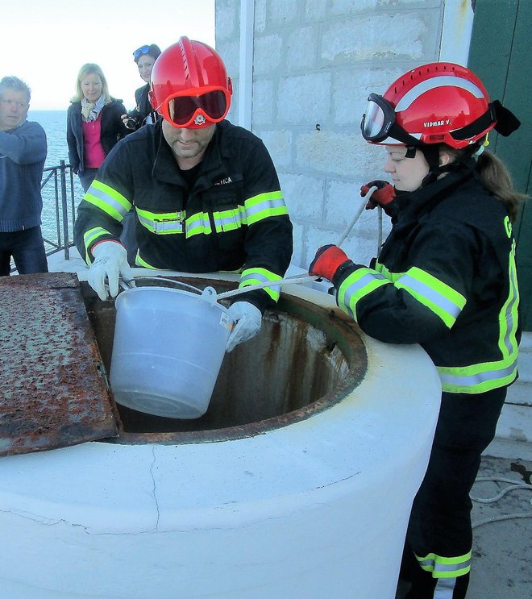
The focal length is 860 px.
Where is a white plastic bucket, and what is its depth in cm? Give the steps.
Location: (168, 351)
Endpoints: (155, 413), (180, 289)
Span in pixels = sqrt((180 - 155)^2 + (413 - 289)^2) = 126 px
True span ≈ 27.7 cm
Distance = focal length * true span / span in pixels = 860 * 27.7 / 126 = 189.1 cm
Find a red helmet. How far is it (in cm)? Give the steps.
Location: (433, 109)
Endpoints: (362, 118), (499, 102)
Span in pixels = sqrt((499 - 362)^2 + (118 - 102)^2) = 138 px
True span ≈ 31.8 cm
Distance = focal length * true span / span in pixels = 860 * 31.8 / 138 = 198.2 cm
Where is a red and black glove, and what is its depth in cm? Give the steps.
Location: (327, 261)
Endpoints: (311, 274), (342, 250)
Span in pixels = sqrt((342 - 311)^2 + (274 - 250)^2) = 39 px
True span ≈ 9.4 cm
Distance = focal length * true span / span in pixels = 860 * 9.4 / 39 = 207.3 cm
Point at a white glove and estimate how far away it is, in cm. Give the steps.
Location: (109, 268)
Endpoints: (104, 299), (113, 241)
Span in pixels = sqrt((113 - 104)^2 + (299 - 241)^2) = 59 px
True span ≈ 14.1 cm
Distance = focal length * true span / span in pixels = 860 * 14.1 / 59 = 205.5 cm
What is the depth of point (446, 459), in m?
2.142
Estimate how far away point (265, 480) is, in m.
1.480
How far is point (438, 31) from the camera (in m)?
2.997
